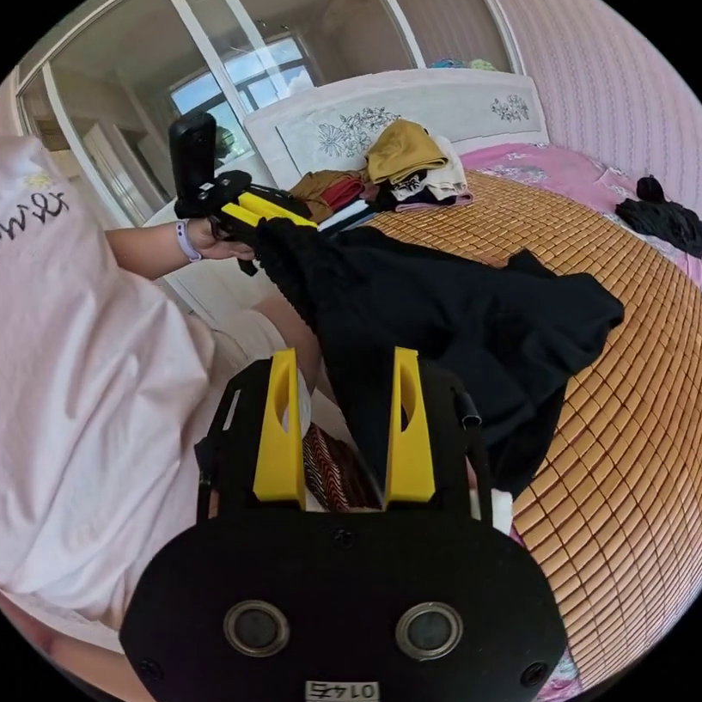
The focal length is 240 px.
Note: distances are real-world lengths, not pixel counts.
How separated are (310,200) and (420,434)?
0.777 metres

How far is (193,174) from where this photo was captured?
17.4 cm

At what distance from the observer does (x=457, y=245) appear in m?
0.499

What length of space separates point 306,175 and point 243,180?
61.3 centimetres

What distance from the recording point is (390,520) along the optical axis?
0.048m

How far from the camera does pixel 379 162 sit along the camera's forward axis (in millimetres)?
597

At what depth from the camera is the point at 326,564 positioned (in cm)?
3.9

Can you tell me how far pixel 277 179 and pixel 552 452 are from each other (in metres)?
1.139

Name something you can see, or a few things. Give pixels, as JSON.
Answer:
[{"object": "headboard", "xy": [412, 107]}]

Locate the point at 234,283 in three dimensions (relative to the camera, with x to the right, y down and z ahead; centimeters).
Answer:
(-61.0, -35.3, 114.5)

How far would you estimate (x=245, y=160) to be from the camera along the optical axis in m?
0.787

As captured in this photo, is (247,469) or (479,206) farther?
(479,206)

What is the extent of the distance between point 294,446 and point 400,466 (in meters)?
0.033

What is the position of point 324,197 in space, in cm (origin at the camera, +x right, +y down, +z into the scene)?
(-8.0, -46.8, 64.8)

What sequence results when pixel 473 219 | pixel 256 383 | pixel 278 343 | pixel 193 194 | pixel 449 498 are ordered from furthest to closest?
pixel 473 219, pixel 278 343, pixel 193 194, pixel 256 383, pixel 449 498

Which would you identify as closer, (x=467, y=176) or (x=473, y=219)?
(x=473, y=219)

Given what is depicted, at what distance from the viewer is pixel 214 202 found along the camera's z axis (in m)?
0.189

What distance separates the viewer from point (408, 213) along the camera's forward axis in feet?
2.205
